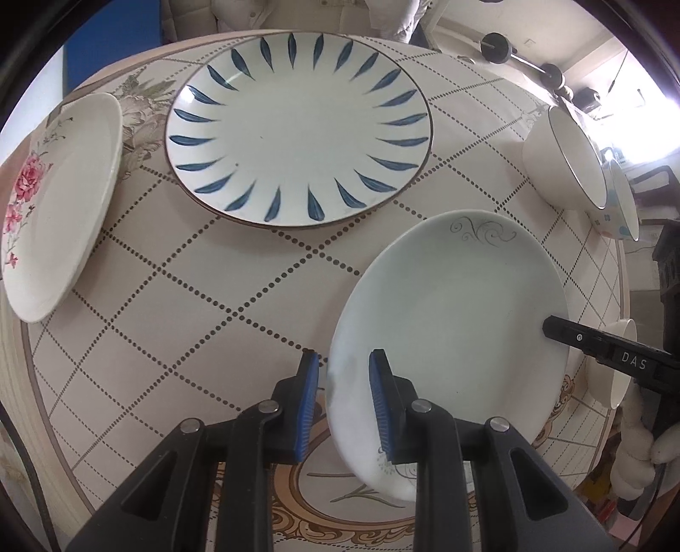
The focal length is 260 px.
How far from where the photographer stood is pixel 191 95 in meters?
0.124

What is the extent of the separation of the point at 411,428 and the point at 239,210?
131 mm

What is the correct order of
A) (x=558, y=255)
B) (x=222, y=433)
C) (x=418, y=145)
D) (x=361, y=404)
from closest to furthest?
(x=222, y=433) < (x=361, y=404) < (x=418, y=145) < (x=558, y=255)

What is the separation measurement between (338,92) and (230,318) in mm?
188

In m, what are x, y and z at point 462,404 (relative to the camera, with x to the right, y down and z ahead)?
(0.085, 0.081, 0.156)

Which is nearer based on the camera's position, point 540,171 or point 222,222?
point 222,222

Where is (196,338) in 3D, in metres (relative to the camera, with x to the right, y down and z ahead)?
(-0.092, 0.031, 0.145)

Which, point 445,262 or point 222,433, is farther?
point 445,262

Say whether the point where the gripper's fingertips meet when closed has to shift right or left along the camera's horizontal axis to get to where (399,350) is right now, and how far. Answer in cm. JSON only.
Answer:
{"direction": "right", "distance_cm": 3.2}

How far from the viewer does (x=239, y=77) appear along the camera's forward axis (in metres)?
0.143

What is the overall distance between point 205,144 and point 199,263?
3.30 inches

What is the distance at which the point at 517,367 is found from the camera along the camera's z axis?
6.39 inches

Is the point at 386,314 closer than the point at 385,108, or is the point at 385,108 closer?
the point at 386,314

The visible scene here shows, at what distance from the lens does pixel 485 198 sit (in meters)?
0.184

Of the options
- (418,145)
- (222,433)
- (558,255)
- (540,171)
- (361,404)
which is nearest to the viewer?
(222,433)

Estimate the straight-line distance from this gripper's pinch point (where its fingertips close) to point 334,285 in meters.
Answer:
0.048

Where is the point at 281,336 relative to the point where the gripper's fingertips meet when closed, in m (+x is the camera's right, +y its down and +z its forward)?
(-0.037, -0.006, 0.024)

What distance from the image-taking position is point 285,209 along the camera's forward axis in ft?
0.468

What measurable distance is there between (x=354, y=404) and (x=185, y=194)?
0.169 m

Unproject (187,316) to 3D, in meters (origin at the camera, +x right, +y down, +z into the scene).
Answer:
(-0.099, 0.017, 0.145)

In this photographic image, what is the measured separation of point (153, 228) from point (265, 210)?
8.6 centimetres

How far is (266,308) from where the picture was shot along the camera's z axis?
0.154m

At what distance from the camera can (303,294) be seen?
158 mm

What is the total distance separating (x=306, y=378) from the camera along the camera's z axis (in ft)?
0.304

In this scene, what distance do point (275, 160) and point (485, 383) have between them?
217 mm

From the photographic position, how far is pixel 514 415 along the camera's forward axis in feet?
0.505

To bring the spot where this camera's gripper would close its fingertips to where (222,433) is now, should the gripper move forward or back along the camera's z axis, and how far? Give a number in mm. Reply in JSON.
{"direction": "back", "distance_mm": 66}
